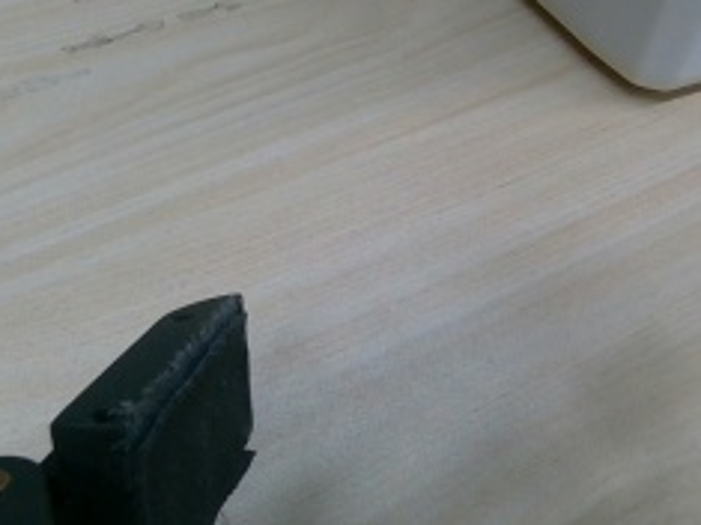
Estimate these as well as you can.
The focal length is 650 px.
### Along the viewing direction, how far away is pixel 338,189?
Approx. 16.2 centimeters.

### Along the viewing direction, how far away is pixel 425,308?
Approx. 14.1 centimeters.

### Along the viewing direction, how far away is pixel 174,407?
Approx. 7.2 centimeters.

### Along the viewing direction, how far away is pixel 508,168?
Approx. 16.3 centimeters.

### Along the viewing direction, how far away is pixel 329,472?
Approx. 12.2 centimeters.

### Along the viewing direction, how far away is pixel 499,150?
Approx. 16.7 centimeters.

